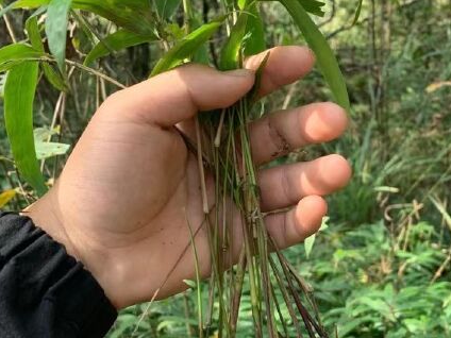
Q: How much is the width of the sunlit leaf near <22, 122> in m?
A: 0.017
